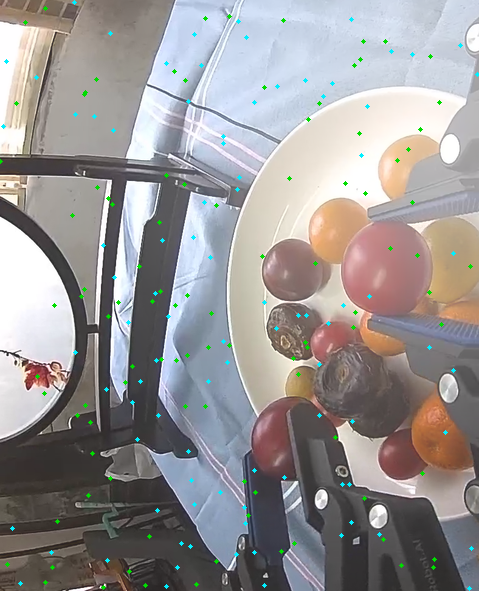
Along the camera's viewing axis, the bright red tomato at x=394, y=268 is 0.102m out.
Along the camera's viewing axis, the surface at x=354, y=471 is 0.228m out.
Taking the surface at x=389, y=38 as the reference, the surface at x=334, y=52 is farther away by 0.038m.
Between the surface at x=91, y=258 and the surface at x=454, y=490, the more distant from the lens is the surface at x=91, y=258.
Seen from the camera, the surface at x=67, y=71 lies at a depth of 0.749m.
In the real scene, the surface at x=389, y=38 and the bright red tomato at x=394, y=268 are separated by 0.189m, point to point.
